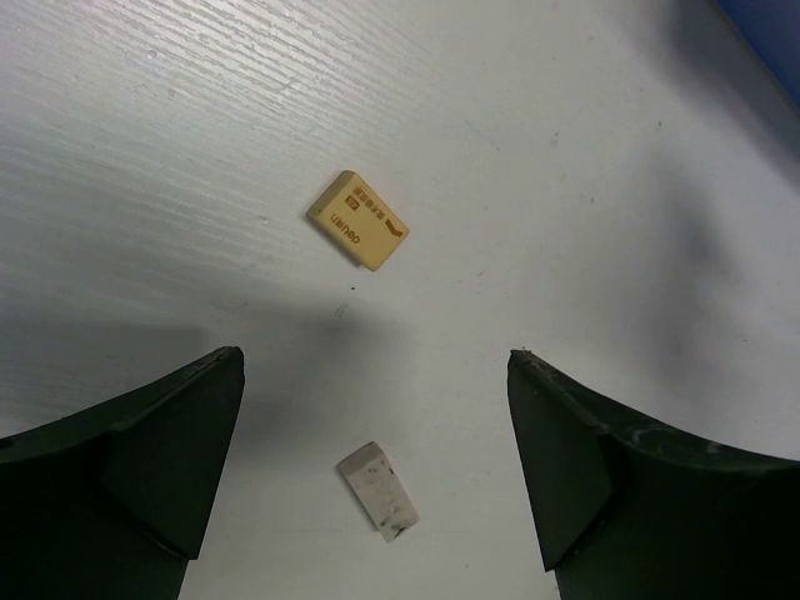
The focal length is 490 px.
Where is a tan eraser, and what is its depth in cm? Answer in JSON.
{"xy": [359, 221], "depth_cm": 18.0}
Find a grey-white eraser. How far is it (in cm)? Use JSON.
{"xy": [378, 489], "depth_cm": 23.0}
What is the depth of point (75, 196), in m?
0.15
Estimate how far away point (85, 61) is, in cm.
13.9
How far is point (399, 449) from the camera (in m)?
0.24
